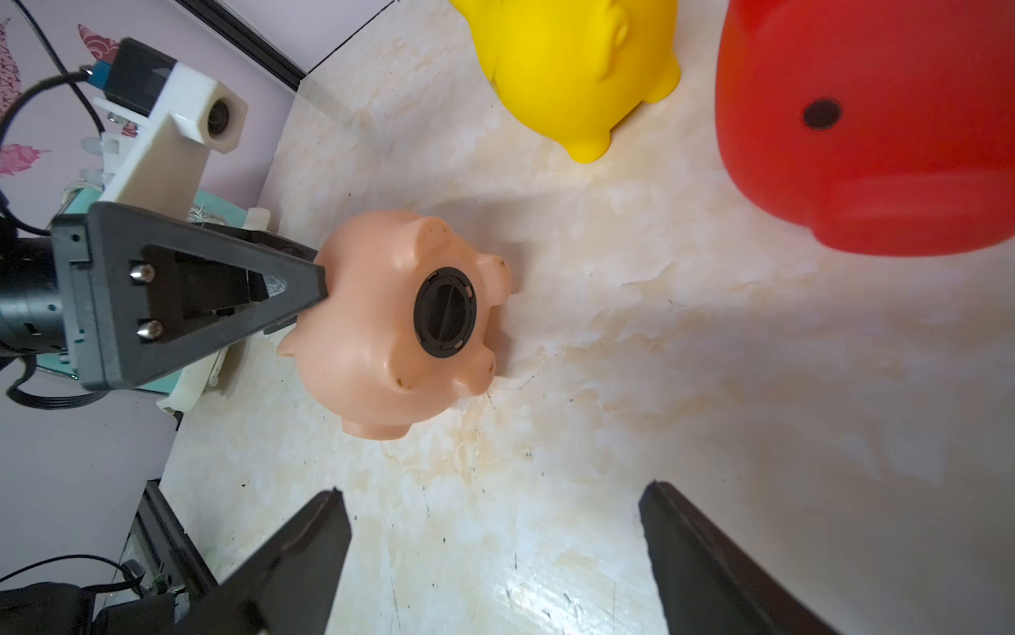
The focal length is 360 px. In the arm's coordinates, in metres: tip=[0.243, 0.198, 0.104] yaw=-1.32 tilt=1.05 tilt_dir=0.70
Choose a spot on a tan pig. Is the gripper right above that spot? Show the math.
Tan pig: at (373, 342)
Spot straight below the gripper: (623, 499)
Offset right in the picture ≈ -0.071 m
Offset up in the picture ≈ 0.058 m
Picture right, in the arm's axes = (cos(yaw), sin(yaw)) = (cos(-1.32), sin(-1.32)) = (0.248, -0.969)
Picture up, in the arm's axes = (-sin(yaw), cos(yaw)) = (0.969, 0.248)
Move = offset right × picture right + offset up × picture up = -0.071 × (0.248, -0.969) + 0.058 × (0.969, 0.248) = (0.039, 0.083) m
Goal = tip + move = (0.243, 0.198) + (0.039, 0.083) = (0.282, 0.281) m
Length of the move = √(0.039² + 0.083²) = 0.092 m
Lined up (within 0.02 m)? 0.092 ≥ 0.02, so no
